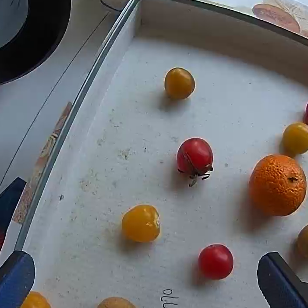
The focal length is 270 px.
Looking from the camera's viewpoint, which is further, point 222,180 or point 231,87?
point 231,87

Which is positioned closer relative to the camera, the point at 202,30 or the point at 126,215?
the point at 126,215

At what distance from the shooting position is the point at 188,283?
0.478 feet

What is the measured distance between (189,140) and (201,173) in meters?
0.021

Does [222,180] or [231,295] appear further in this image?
[222,180]

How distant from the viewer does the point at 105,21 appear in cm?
97.8

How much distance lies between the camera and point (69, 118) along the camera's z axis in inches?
6.04

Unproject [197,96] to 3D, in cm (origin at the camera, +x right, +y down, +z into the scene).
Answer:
(3.1, -4.2, 19.3)

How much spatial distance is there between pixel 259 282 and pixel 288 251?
63mm

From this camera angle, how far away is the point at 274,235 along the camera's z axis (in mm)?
157

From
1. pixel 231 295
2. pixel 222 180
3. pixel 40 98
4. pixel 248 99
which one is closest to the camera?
pixel 231 295

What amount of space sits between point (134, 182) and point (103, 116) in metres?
0.053

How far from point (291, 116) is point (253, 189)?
81mm

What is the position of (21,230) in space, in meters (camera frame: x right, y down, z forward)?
(-0.070, 0.039, 0.126)

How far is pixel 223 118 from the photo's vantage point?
0.187 meters

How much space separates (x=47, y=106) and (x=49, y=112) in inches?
1.02

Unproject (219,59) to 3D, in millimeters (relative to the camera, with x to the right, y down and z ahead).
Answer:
(53, -78, 207)

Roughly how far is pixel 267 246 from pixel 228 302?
4.3 centimetres

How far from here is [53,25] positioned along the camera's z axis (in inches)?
18.22

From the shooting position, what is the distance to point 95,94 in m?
0.177

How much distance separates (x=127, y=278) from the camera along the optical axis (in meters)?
0.147

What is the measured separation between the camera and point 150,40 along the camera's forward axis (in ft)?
0.702

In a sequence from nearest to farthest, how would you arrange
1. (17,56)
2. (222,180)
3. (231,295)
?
(231,295) → (222,180) → (17,56)
